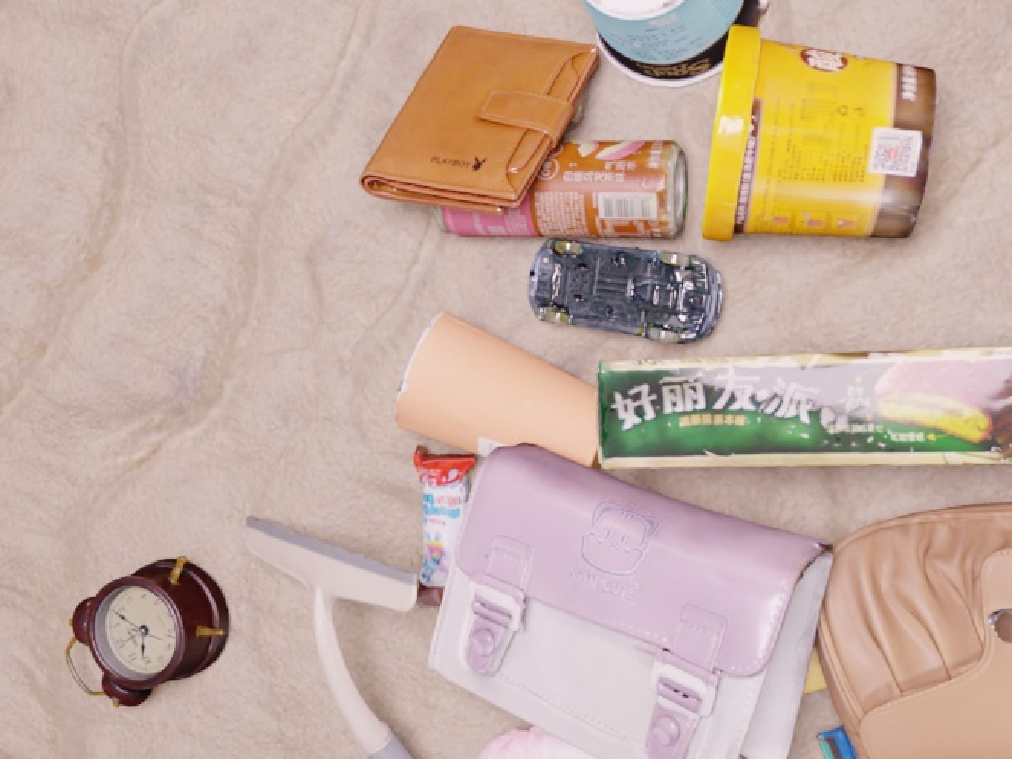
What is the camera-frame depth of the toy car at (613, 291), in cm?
84.8
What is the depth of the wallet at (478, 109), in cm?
82.8
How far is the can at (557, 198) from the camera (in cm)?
84.3
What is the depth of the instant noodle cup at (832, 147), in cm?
77.6
